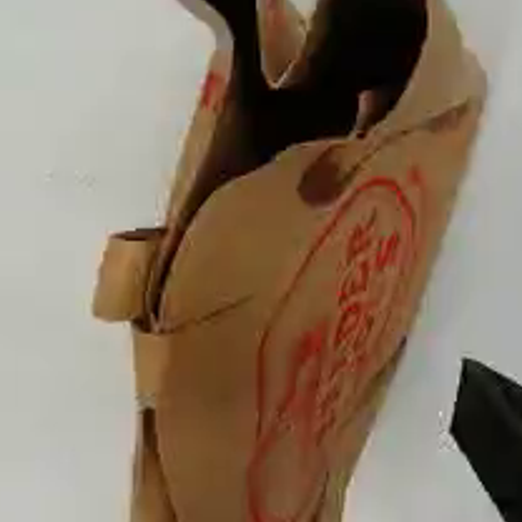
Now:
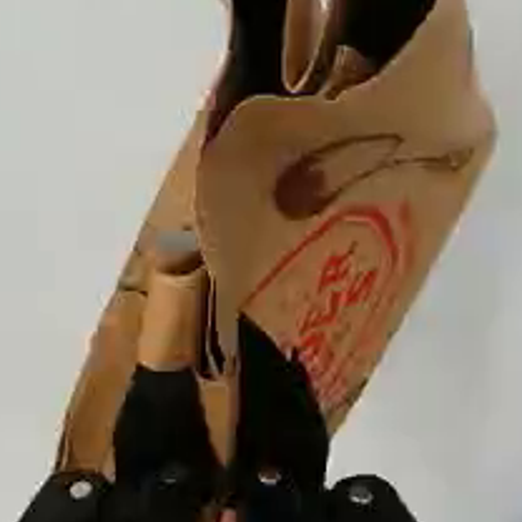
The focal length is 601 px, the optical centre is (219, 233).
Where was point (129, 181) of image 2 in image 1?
[8, 193]
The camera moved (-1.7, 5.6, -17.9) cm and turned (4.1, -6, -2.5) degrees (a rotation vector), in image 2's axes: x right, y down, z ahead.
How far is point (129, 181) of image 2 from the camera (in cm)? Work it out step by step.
Match in image 1: (8, 193)
Lens distortion: small
With the camera's turn undone = (8, 193) rotated by (-4.1, 6, 2.5) degrees = (78, 229)
Shift in x = 78 − 129 = -51 px
Pixels from centre = 78 − 219 = -141 px
Depth = (focal length × move right − pixels from centre × move ahead) / shift = (601 × (-1.7) − (-141) × (-17.9)) / (-51) = (-1021.7 − 2523.9) / (-51) = -3545.6 / (-51) = 69.5 cm
